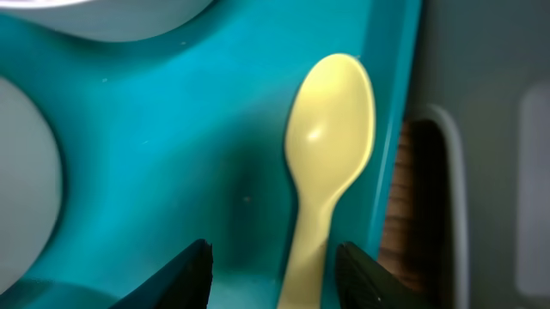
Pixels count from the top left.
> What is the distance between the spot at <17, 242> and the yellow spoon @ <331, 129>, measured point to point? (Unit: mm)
Around 114 mm, point to point.
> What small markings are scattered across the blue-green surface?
Pale specks
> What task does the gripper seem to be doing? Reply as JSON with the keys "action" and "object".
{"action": "picking up or putting down", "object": "yellow spoon"}
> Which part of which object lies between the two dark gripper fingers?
The spoon's handle
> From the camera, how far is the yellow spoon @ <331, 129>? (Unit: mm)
108 mm, roughly.
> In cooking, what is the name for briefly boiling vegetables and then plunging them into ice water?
Blanching
